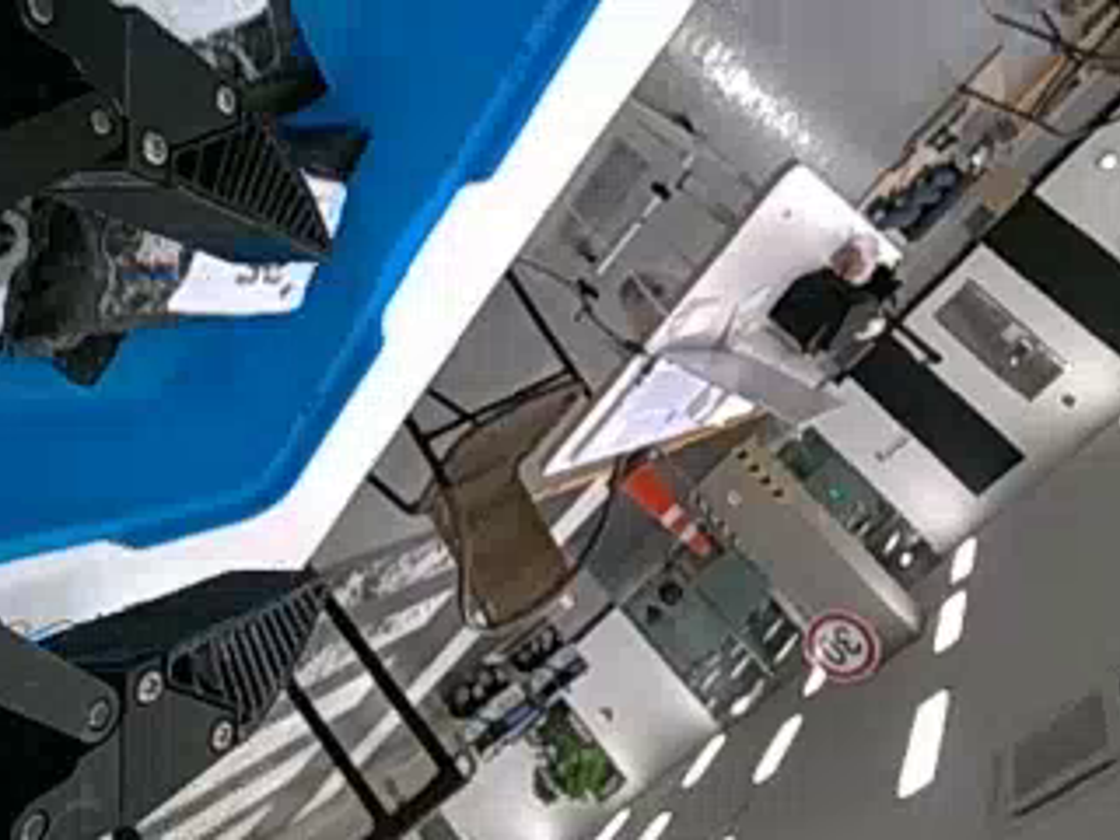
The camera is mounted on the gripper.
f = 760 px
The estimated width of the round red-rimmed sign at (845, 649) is 44 centimetres.
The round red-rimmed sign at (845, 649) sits 471 centimetres from the camera.
